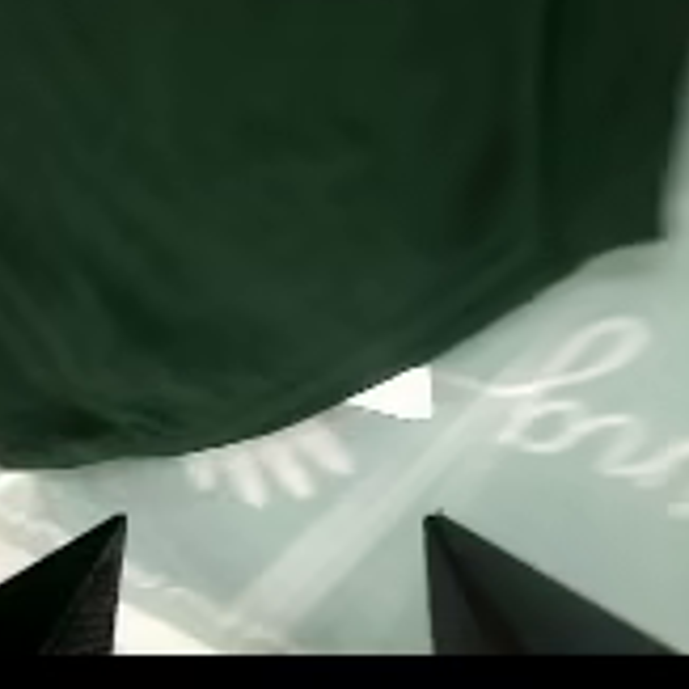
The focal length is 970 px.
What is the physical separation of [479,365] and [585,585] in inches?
2.37

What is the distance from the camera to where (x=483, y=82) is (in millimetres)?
185

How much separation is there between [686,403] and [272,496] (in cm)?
13.5

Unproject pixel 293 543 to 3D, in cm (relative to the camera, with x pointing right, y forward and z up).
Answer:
(-1.6, 29.6, -6.1)

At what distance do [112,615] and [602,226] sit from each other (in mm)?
118

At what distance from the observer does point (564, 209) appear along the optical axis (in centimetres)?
18.8

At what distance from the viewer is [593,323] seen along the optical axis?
0.645 ft

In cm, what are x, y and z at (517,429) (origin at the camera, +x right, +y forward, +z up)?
(3.9, 22.2, -1.9)

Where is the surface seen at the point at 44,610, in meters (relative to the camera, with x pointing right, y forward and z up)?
(-0.045, 0.141, -0.040)

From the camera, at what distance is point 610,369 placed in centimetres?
19.9

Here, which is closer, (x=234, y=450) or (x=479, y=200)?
(x=479, y=200)

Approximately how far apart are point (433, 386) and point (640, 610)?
6.9 cm

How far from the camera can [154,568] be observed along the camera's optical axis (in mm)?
356

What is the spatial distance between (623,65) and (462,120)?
3.3cm

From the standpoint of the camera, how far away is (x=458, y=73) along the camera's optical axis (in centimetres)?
18.7

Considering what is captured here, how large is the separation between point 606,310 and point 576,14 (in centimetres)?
5.6

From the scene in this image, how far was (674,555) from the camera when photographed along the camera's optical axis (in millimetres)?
214

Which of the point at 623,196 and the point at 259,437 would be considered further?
the point at 259,437

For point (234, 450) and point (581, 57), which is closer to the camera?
point (581, 57)

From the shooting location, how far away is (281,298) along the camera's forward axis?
244 millimetres

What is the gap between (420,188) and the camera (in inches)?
8.05
